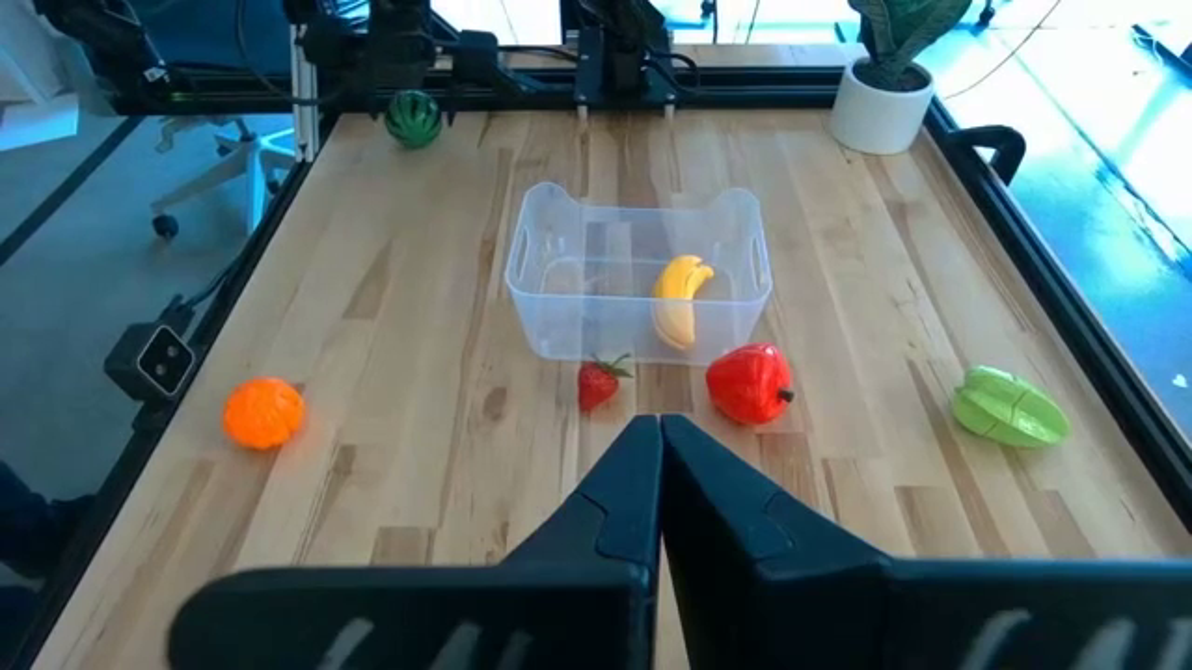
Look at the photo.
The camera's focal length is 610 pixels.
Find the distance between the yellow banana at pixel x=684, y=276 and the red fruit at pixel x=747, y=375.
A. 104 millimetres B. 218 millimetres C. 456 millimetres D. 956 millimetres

A

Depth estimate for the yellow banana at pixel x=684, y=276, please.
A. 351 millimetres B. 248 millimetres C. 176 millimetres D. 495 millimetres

D

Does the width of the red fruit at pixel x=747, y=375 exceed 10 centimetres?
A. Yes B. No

B

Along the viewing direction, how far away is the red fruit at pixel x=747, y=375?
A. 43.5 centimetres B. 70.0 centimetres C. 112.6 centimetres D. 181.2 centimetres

A

